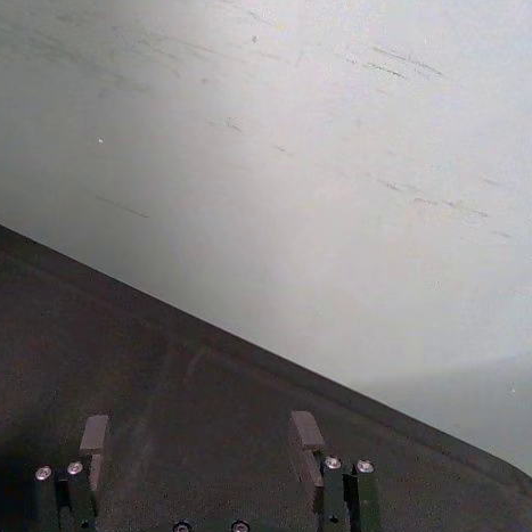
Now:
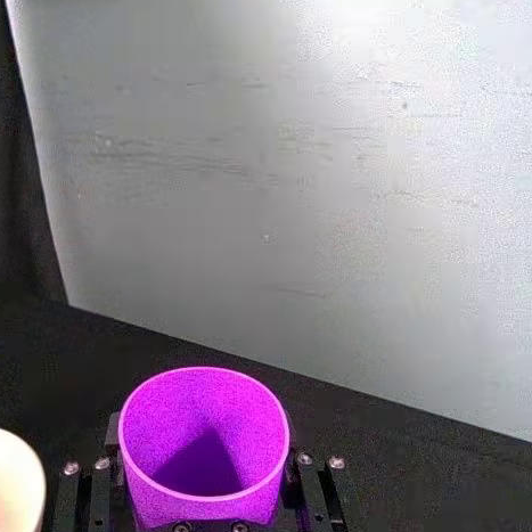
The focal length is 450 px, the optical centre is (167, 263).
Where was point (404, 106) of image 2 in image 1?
[253, 40]
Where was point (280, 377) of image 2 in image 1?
[63, 267]
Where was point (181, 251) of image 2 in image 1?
[9, 138]
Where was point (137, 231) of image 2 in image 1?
out of view
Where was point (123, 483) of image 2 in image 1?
on the gripper
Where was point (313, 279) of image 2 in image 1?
[137, 196]
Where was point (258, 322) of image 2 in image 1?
[75, 231]
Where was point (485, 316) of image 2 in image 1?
[273, 259]
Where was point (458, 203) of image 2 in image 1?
[276, 149]
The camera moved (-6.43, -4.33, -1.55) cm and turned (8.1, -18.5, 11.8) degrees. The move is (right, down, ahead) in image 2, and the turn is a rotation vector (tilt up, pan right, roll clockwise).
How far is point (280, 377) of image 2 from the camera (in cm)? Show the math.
In image 1: (63, 267)
Lens distortion: small
Without the rotation = (63, 267) rotated by (-8.1, 18.5, -11.8) degrees = (219, 337)
Disparity in x = 219 − 280 = -61 px
Pixels from centre = 219 − 167 = 52 px
Depth = (focal length × move right − pixels from centre × move ahead) / disparity = (450 × (-6.43) − 52 × (-1.55)) / (-61) = (-2893.5 − (-80.6)) / (-61) = -2812.9 / (-61) = 46.1 cm
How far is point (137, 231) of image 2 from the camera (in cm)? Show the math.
In image 1: out of view, so can't triangulate
Depth by eye ≈ 88.7 cm
